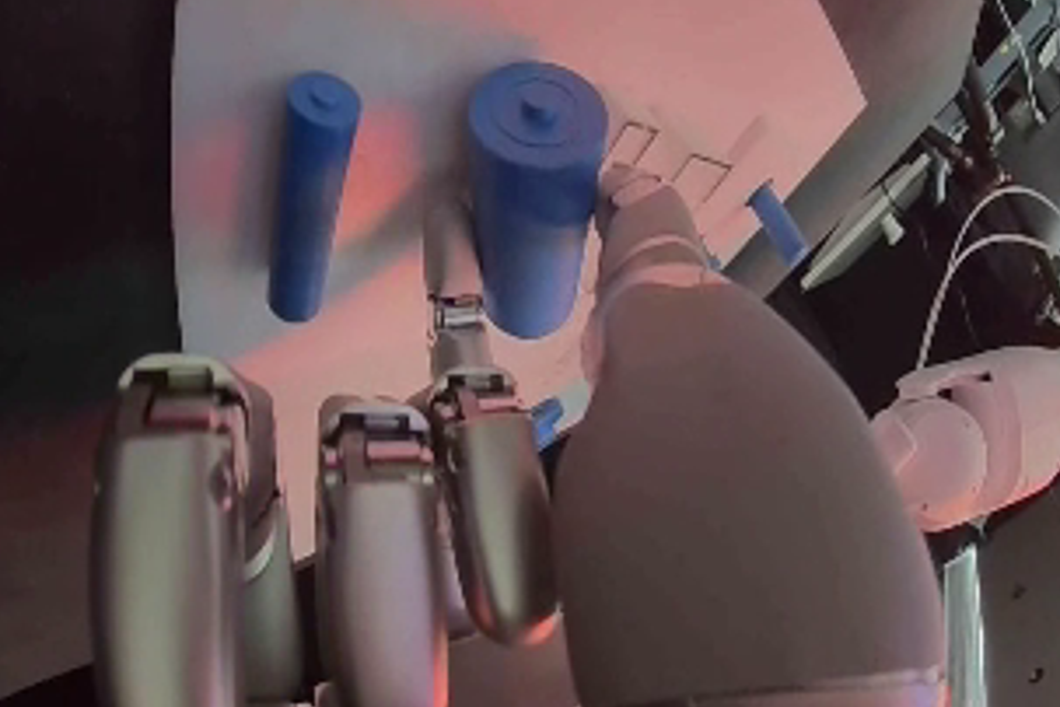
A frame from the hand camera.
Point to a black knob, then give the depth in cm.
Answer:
no black knob in view
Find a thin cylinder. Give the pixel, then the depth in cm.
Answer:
[309, 194], 8.3 cm
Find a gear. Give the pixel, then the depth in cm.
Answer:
gear not visible
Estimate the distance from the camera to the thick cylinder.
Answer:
10.7 cm
